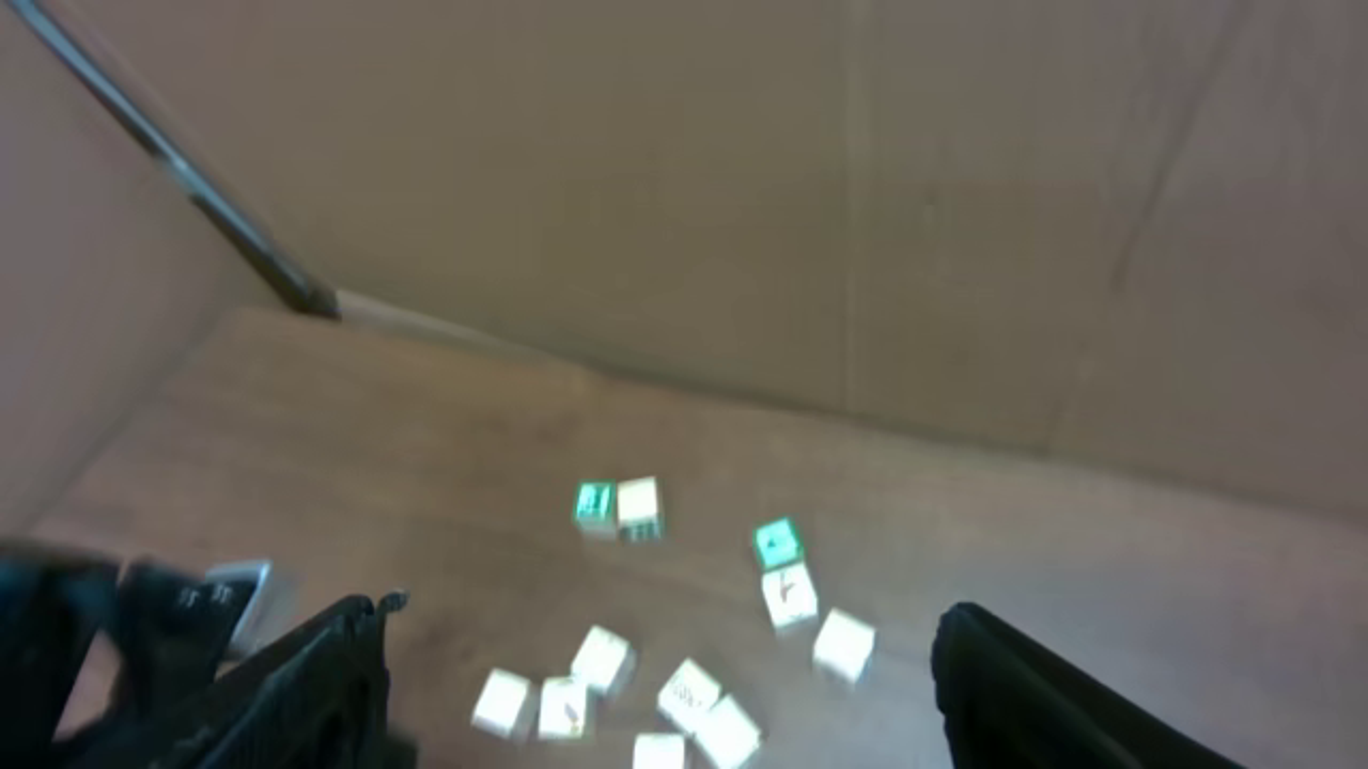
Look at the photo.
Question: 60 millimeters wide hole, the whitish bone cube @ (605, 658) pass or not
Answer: Yes

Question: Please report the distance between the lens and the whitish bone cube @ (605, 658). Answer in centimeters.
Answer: 45.7

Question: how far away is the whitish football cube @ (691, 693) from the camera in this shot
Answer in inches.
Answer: 17.0

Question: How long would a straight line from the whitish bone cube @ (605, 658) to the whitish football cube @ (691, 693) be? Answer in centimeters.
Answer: 6.2

